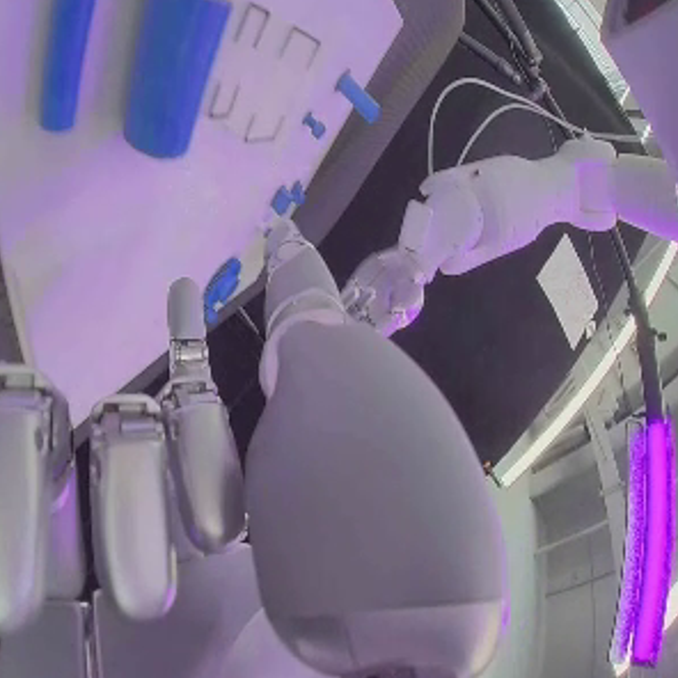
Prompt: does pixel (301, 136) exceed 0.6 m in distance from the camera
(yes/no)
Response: No.

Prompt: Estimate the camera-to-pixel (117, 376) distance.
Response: 0.270 m.

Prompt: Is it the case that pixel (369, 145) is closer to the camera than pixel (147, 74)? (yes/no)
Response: No.

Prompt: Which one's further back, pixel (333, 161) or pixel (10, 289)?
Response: Pixel (333, 161).

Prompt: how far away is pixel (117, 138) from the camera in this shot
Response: 0.109 m.

